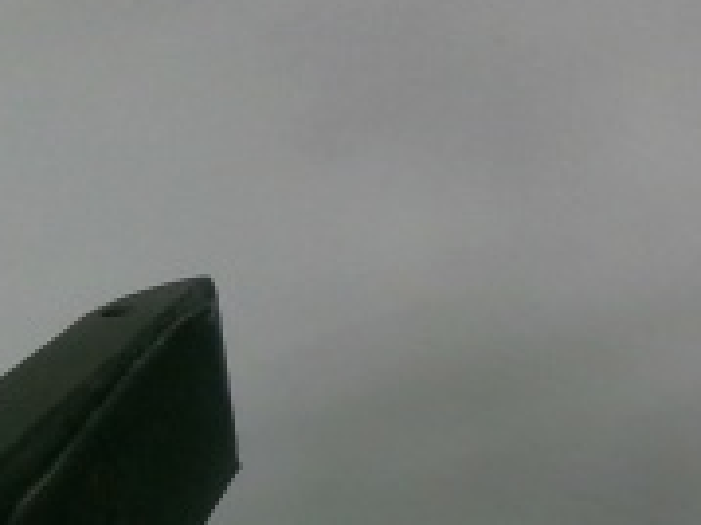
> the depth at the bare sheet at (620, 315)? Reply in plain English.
Its depth is about 0.155 metres.
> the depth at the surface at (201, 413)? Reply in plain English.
Its depth is about 0.092 metres.
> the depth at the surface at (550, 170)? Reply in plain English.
Its depth is about 0.155 metres.
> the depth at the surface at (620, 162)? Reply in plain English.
Its depth is about 0.153 metres.
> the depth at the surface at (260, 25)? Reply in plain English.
Its depth is about 0.160 metres.
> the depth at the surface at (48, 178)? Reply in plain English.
Its depth is about 0.168 metres.
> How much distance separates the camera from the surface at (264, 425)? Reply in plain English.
Maybe 0.166 metres.
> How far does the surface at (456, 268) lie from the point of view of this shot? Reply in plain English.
It's about 0.159 metres away.
